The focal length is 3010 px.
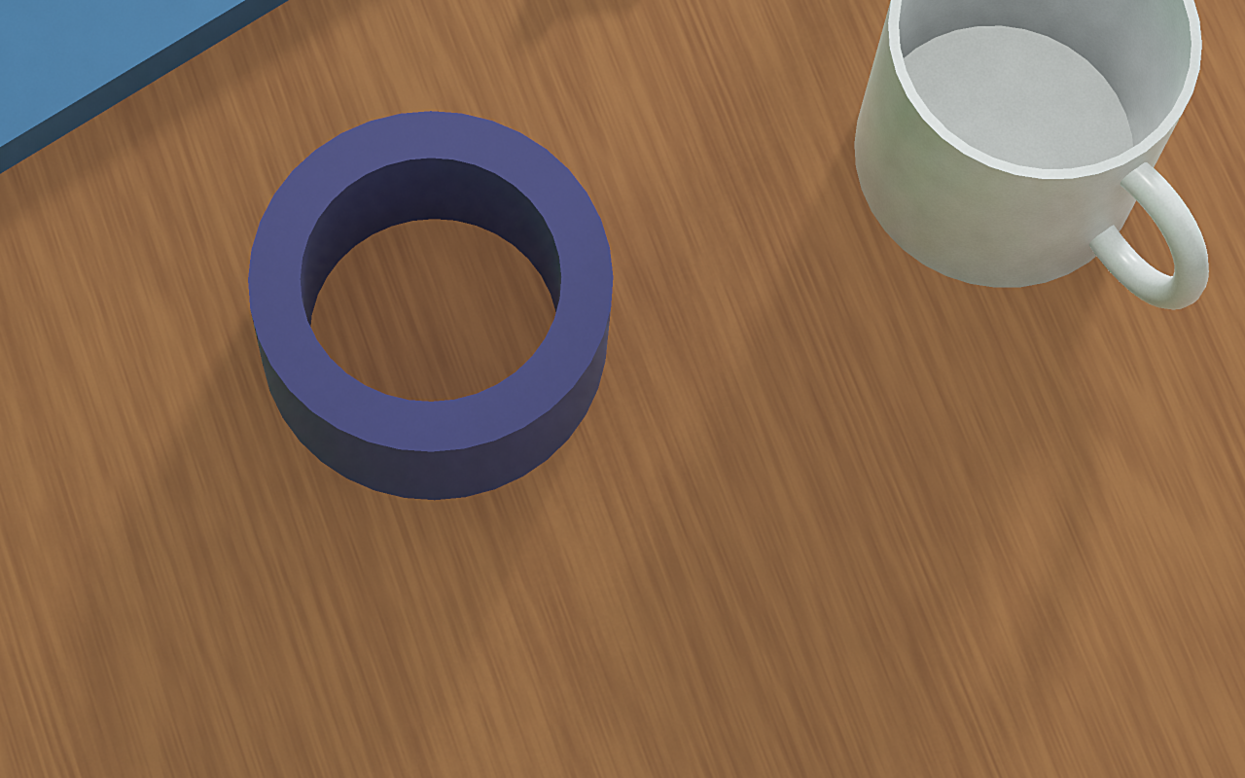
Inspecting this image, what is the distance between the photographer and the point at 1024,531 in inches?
35.80

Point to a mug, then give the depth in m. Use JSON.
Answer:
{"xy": [1035, 116], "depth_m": 0.950}

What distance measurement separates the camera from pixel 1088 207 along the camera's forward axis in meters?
0.880

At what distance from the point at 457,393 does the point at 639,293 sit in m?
0.065

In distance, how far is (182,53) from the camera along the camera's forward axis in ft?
3.089

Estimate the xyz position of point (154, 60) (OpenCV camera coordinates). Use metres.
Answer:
(-0.145, -0.102, 0.934)

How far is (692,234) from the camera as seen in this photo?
0.936 metres

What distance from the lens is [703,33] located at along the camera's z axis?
3.146ft

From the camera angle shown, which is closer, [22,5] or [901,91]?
[901,91]

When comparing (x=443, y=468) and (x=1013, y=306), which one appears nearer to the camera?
(x=443, y=468)

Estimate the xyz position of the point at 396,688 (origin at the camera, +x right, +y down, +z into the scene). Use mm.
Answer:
(-67, 88, 886)

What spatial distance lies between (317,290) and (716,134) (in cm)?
13.5

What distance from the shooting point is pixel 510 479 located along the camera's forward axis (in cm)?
90.5

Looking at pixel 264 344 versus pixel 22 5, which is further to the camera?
pixel 22 5

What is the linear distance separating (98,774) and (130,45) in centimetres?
22.6

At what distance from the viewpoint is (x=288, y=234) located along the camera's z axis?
87.9cm

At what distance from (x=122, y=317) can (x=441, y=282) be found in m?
0.098

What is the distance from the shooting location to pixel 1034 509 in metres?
0.912
